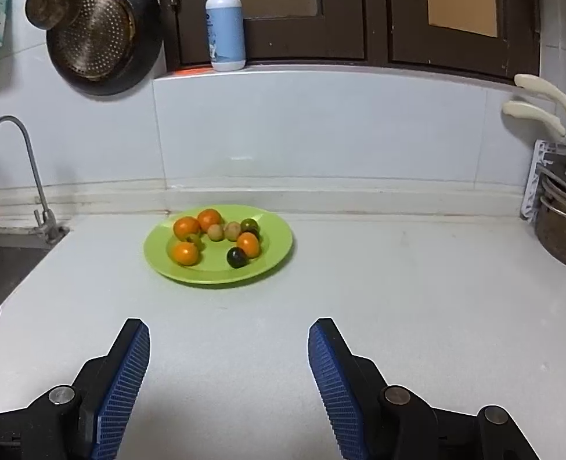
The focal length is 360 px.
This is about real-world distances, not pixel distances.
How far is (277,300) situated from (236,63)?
38.1 centimetres

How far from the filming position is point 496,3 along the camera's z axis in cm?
51.3

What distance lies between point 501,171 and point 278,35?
0.490m

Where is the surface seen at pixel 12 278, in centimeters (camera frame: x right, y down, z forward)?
(-44.4, 8.2, 46.7)

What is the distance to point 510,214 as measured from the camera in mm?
630

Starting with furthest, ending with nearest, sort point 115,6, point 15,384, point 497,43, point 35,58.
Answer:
1. point 497,43
2. point 35,58
3. point 115,6
4. point 15,384

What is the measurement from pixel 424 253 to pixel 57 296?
0.543m

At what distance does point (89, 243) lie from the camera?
1.779 ft

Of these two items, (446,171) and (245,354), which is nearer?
(245,354)

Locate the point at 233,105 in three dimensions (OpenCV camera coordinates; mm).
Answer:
(-78, -205, 562)

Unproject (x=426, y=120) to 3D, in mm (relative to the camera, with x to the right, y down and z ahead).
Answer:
(253, -185, 567)

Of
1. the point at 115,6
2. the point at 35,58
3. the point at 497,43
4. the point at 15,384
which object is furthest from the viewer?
the point at 497,43

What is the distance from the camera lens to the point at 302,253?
1.719 ft

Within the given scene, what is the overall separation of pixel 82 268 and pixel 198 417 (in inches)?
12.56

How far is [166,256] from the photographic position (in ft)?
1.614

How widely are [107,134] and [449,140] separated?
24.48 inches

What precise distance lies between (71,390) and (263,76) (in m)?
0.551

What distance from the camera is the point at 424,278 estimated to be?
46.9 cm

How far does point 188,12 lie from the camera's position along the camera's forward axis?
53.7 centimetres

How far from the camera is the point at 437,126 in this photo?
1.871 feet

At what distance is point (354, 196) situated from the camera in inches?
24.50

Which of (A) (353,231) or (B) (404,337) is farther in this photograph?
(A) (353,231)
